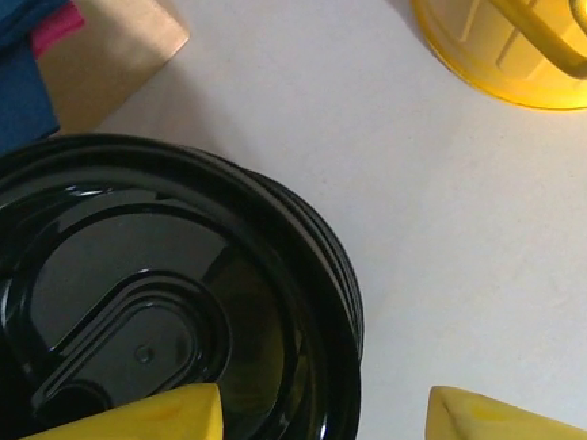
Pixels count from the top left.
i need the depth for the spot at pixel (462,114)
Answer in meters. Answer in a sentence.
The z-distance from the camera to the spot at pixel (462,114) is 0.161 meters.

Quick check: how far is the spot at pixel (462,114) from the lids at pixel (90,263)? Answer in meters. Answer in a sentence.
The real-world distance between the spot at pixel (462,114) and the lids at pixel (90,263) is approximately 0.114 meters.

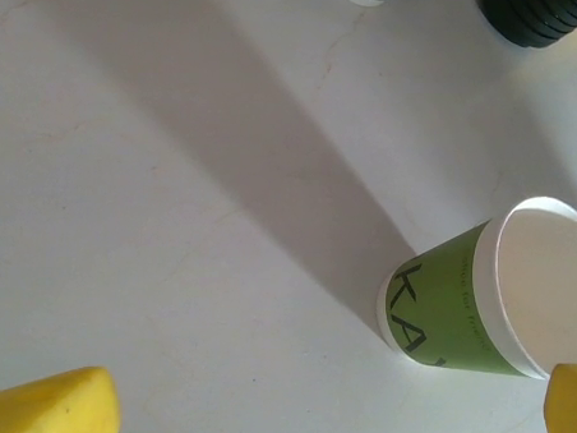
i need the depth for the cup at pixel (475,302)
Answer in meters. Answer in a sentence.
The z-distance from the camera to the cup at pixel (475,302) is 0.219 meters.

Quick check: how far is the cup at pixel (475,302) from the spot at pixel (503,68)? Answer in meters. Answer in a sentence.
The real-world distance between the cup at pixel (475,302) and the spot at pixel (503,68) is approximately 0.289 meters.

